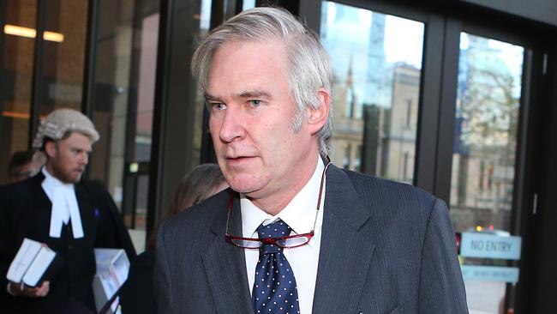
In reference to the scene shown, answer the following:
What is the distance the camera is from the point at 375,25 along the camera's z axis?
15.0ft

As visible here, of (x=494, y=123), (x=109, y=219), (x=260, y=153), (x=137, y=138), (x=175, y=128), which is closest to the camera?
(x=260, y=153)

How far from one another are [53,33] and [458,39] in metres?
7.89

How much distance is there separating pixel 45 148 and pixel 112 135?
226 inches

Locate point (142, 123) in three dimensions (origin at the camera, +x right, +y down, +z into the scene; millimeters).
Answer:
(-1677, -418, 8992)

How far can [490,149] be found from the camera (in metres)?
5.26

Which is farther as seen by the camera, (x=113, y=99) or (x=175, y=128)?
(x=113, y=99)

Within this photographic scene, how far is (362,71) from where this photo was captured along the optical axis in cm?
552

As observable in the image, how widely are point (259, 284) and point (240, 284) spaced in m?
0.05

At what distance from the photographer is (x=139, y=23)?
9.52 metres

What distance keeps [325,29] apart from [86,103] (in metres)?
4.59

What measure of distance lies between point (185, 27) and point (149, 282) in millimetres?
4050

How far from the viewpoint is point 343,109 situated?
552 cm

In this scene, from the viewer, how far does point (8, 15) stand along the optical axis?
34.7ft

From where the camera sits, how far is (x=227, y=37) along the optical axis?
1.68m

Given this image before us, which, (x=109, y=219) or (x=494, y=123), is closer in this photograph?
(x=109, y=219)

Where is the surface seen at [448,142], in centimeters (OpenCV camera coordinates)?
(97, -8, 415)

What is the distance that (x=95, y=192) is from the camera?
4.38 meters

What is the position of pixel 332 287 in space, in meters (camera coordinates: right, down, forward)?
(0.12, 0.29, 1.63)

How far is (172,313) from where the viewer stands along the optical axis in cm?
173

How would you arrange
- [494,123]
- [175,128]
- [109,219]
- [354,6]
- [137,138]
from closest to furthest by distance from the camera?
1. [354,6]
2. [109,219]
3. [494,123]
4. [175,128]
5. [137,138]

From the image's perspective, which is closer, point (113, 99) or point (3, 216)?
point (3, 216)

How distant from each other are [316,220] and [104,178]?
8.73 meters
